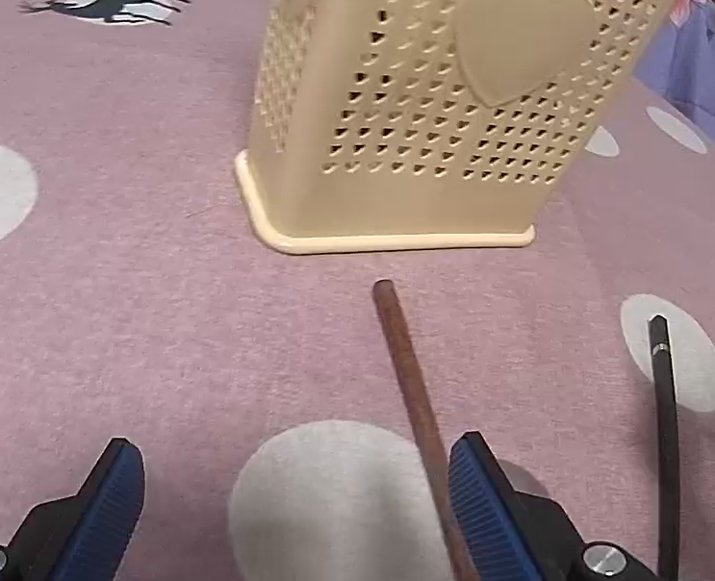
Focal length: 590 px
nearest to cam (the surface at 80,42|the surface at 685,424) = The surface at 685,424
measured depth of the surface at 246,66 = 30.9 cm
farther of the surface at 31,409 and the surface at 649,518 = The surface at 649,518
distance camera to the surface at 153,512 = 13.8 cm
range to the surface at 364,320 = 20.6 cm
